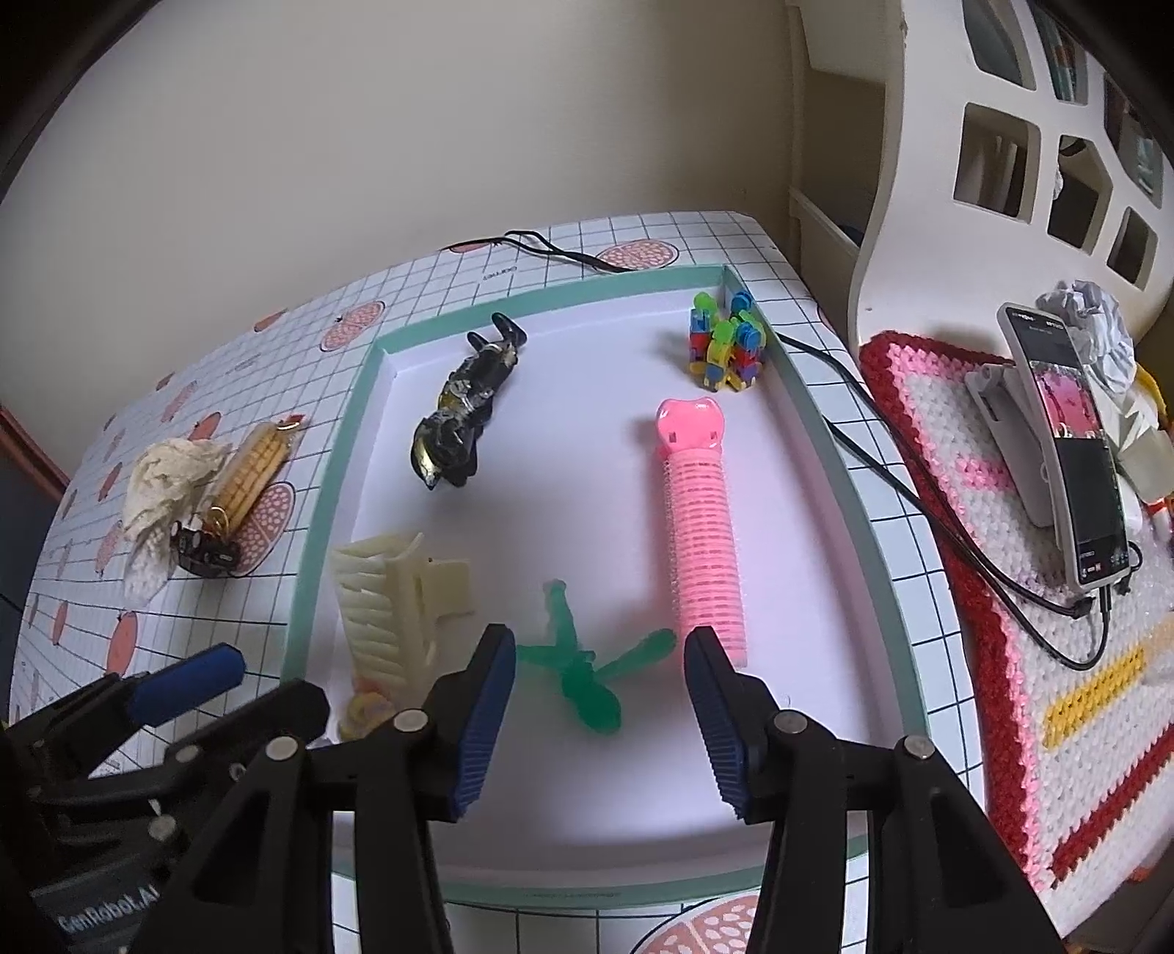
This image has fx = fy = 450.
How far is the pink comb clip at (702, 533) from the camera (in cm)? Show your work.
Real size ≈ 2.2 cm
Edges: (670, 537), (732, 530)
Size in the image = √((732 - 670)² + (537 - 530)²) = 62 px
Depth = focal length × real size / size in the image = 450 × 2.2 / 62 = 16.0 cm
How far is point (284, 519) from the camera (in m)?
0.227
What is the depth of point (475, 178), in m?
0.379
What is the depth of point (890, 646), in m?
0.125
